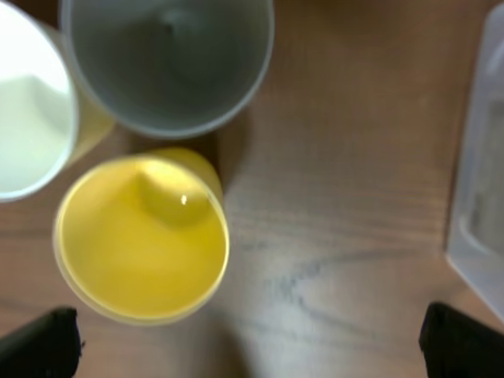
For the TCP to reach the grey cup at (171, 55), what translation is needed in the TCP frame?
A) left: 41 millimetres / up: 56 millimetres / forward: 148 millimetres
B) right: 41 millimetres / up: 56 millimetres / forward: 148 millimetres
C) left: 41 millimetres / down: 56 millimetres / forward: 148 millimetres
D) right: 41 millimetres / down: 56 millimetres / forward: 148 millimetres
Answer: A
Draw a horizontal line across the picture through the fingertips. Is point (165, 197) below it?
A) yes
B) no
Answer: B
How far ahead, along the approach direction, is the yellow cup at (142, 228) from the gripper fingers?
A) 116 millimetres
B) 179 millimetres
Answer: A
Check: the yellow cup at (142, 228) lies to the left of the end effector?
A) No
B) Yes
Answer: B
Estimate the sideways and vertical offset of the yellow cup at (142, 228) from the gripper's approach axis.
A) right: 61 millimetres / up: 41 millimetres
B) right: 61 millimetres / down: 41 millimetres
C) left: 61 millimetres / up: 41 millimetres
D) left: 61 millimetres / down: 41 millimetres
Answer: D
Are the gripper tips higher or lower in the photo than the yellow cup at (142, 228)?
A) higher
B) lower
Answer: B
